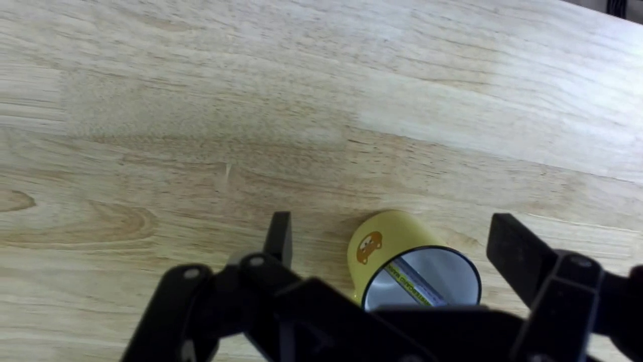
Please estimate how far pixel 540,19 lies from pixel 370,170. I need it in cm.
19 cm
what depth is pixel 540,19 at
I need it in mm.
316 mm
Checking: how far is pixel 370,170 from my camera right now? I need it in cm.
34 cm
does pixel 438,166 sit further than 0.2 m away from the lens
yes
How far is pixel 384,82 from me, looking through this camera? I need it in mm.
313 mm
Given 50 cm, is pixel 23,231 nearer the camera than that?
yes
